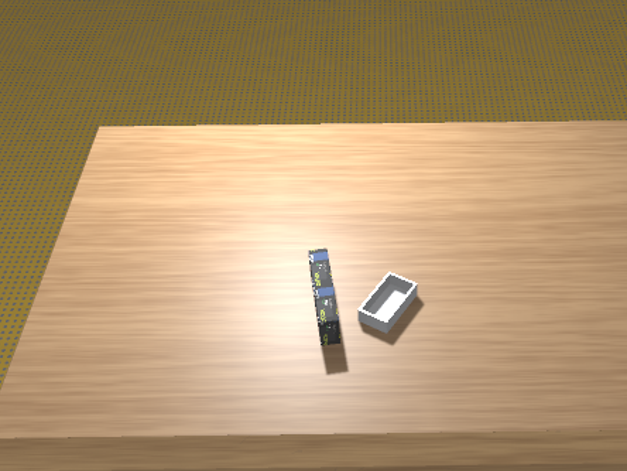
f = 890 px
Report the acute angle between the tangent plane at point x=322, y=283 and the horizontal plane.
0°

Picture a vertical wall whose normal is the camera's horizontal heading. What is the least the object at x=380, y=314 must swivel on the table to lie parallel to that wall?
56°

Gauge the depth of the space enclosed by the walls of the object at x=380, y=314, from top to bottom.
2 centimetres

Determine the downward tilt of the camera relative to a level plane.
43°

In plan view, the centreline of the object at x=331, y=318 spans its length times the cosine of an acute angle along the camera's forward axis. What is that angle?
2°

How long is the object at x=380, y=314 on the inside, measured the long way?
7 centimetres

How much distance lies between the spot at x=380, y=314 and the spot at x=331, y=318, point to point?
8 centimetres

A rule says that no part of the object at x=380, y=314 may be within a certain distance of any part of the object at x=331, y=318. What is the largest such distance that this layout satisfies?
3 centimetres

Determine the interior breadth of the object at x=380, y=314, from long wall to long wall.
4 centimetres

